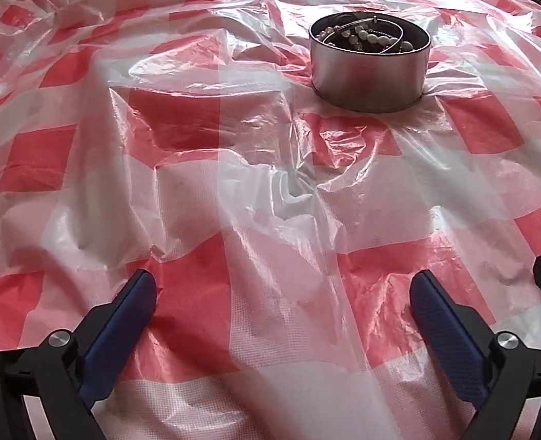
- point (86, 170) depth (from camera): 156 millimeters
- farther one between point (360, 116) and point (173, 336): point (360, 116)
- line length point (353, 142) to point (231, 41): 162 millimeters
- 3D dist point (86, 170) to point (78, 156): 20 millimeters
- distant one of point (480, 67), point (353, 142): point (480, 67)
